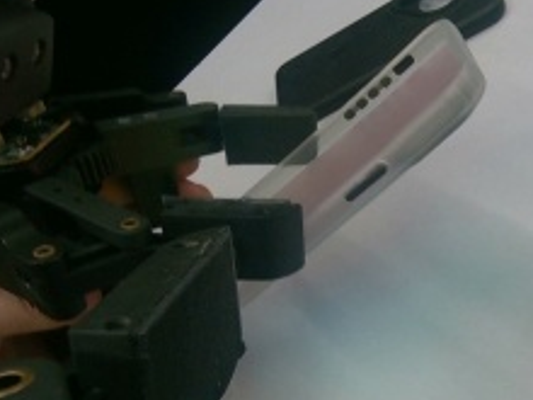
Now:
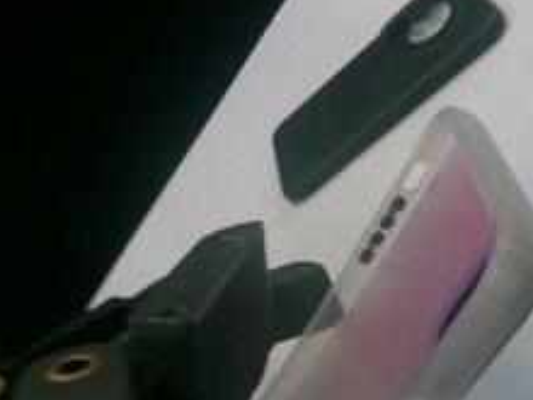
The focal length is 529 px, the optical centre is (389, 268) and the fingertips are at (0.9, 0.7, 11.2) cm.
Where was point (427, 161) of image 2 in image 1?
[418, 55]
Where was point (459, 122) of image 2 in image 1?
[451, 32]
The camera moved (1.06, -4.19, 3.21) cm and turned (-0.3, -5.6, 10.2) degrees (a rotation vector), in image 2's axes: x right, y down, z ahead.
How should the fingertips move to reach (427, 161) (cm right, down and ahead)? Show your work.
In image 1: (418, 55)
Lens distortion: small
With the camera's turn undone = (418, 55) rotated by (0.3, 5.6, -10.2) degrees = (431, 44)
Disparity in y = 44 - 161 = -117 px
Pixels from centre = 44 - 268 = -224 px
Depth = (focal length · move down - pixels from centre · move ahead) / disparity = (529 · (-4.19) - (-224) · 3.21) / (-117) = (-2216.51 - (-719.04)) / (-117) = -1497.47 / (-117) = 12.8 cm
Right of the camera = (x - centre x) · depth / focal length = (427 - 389) · 12.8 / 529 = 0.9 cm
Down from the camera = (y - centre y) · depth / focal length = (161 - 268) · 12.8 / 529 = -2.6 cm
From the fingertips = (right, down, depth) - fingertips = (0.9, -2.6, 12.8) - (0.9, 0.7, 11.2) = (0.0, -3.3, 1.6) cm
Between the fingers? no
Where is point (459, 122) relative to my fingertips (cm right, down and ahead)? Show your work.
In image 1: (451, 32)
Lens distortion: small
With the camera's turn undone = (451, 32) rotated by (0.3, 5.6, -10.2) degrees = (460, 14)
Disparity in y = 14 - 122 = -108 px
Pixels from centre = 14 - 268 = -254 px
Depth = (focal length · move down - pixels from centre · move ahead) / disparity = (529 · (-4.19) - (-254) · 3.21) / (-108) = (-2216.51 - (-815.34)) / (-108) = -1401.17 / (-108) = 13.0 cm
Right of the camera = (x - centre x) · depth / focal length = (459 - 389) · 13.0 / 529 = 1.7 cm
Down from the camera = (y - centre y) · depth / focal length = (122 - 268) · 13.0 / 529 = -3.6 cm
From the fingertips = (right, down, depth) - fingertips = (1.7, -3.6, 13.0) - (0.9, 0.7, 11.2) = (0.8, -4.3, 1.8) cm
Between the fingers? no
